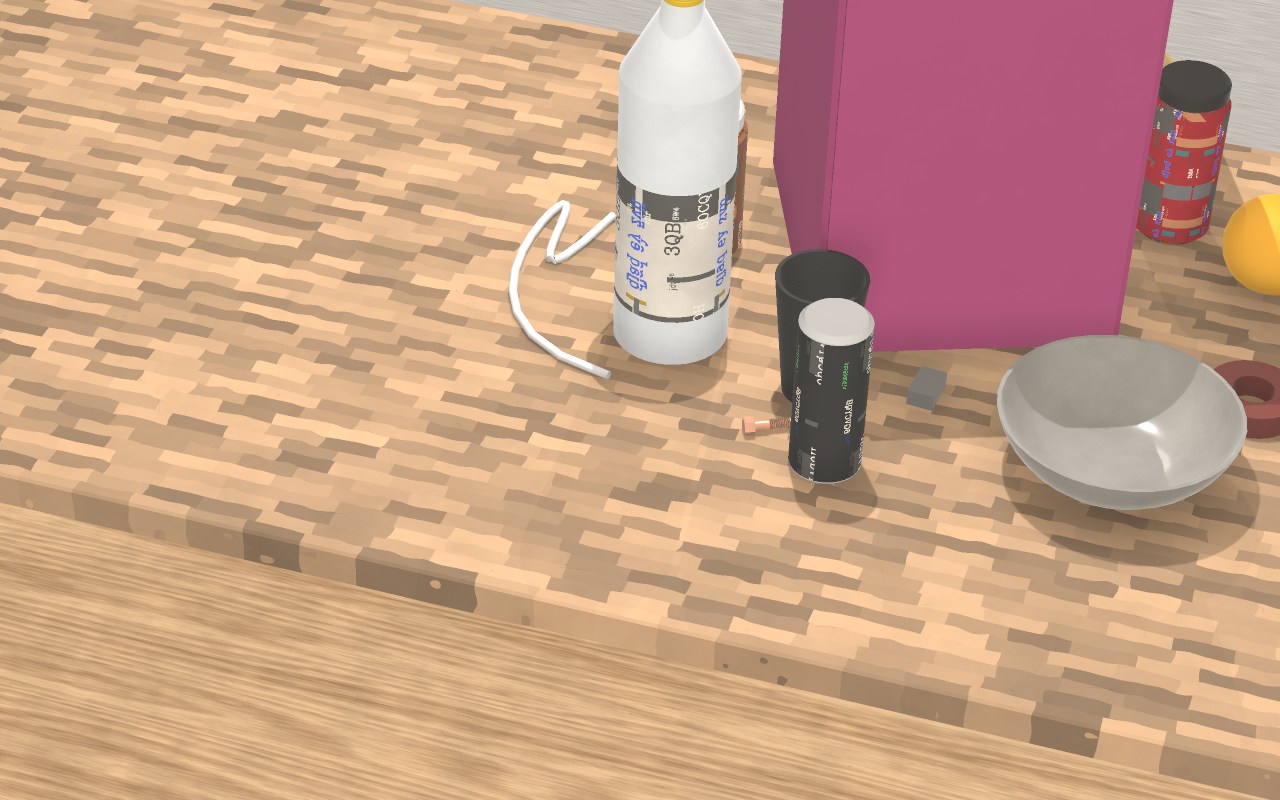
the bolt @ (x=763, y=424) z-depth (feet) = 6.7
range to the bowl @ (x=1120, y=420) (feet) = 6.8
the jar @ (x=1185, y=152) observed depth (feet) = 7.2
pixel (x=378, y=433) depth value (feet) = 6.7
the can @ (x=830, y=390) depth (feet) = 6.4
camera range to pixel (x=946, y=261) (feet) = 6.8
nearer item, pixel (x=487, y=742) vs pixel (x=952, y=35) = pixel (x=952, y=35)
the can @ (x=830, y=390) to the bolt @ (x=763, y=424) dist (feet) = 0.4
